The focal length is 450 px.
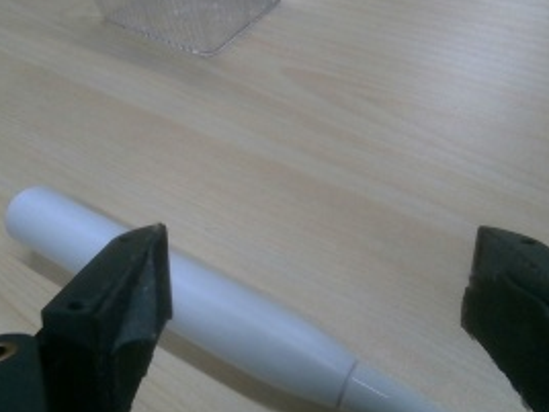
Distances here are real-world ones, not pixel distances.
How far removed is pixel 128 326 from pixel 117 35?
273mm

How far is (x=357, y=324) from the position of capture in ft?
0.535

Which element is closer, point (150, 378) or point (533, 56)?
point (150, 378)

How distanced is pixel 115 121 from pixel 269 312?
150 millimetres

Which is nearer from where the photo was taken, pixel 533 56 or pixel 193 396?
pixel 193 396

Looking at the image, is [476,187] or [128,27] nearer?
[476,187]

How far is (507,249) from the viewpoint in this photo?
0.273 feet

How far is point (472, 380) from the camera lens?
0.148 meters

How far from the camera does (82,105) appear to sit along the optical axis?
255 millimetres

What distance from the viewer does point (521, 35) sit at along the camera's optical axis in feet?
0.868

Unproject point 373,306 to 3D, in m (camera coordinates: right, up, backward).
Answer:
(0.038, -0.038, -0.167)

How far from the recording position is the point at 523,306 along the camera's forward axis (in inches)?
3.04

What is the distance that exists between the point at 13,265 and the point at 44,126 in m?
0.090

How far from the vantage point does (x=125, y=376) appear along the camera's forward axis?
0.234 feet

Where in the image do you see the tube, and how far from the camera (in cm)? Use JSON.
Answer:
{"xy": [183, 292], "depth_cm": 15.5}

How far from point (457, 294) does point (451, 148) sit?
0.078 metres

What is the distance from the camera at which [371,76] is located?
0.823 ft

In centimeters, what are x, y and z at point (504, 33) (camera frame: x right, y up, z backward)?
(13.8, 10.3, -26.7)
